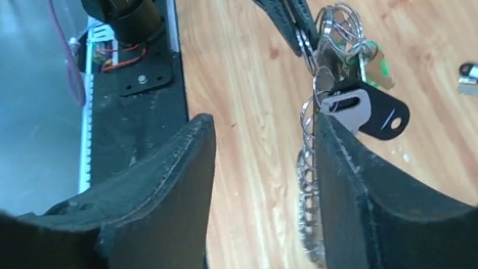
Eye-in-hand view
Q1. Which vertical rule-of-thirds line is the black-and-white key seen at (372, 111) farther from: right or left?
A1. left

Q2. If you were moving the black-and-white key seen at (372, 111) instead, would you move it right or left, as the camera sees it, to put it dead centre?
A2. left

